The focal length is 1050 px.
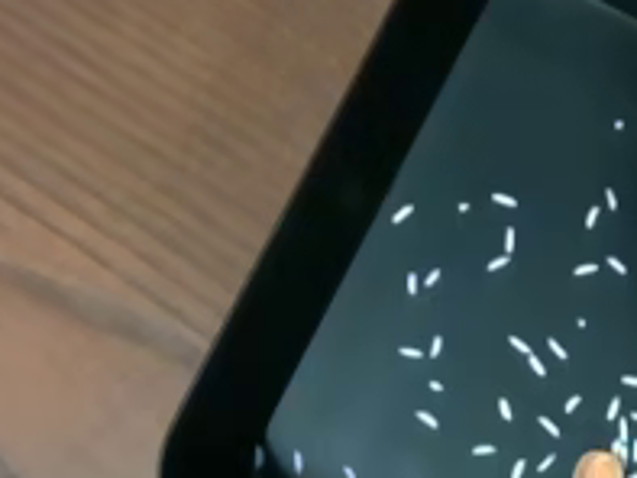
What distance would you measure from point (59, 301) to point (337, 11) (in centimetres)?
11.2

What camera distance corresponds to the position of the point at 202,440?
273mm

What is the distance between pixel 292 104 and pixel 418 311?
0.069 m

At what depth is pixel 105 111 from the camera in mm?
325

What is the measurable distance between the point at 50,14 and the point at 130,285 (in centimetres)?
8.0

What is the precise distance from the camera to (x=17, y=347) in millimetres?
322

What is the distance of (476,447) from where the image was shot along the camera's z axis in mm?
283

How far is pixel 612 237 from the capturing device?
28.1 cm

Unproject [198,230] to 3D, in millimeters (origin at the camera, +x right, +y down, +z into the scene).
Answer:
(-31, -2, 314)

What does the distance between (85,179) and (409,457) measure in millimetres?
120

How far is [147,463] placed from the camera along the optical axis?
309mm

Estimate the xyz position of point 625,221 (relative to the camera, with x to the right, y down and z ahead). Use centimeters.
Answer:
(8.3, -0.6, 28.1)

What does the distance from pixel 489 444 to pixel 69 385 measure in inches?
4.67

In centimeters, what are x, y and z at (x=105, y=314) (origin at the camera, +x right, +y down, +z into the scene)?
(-5.7, 2.2, 31.7)

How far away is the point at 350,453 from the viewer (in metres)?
0.292

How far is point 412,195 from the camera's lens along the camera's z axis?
11.68 inches

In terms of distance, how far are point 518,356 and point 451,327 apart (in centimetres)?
2.0

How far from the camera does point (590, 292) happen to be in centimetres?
28.1
